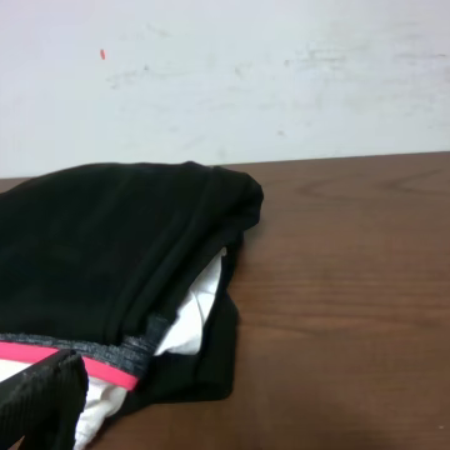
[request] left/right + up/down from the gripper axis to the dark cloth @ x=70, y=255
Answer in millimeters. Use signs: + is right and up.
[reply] (-136, -62)
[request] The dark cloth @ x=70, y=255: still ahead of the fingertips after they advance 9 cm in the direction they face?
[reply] yes
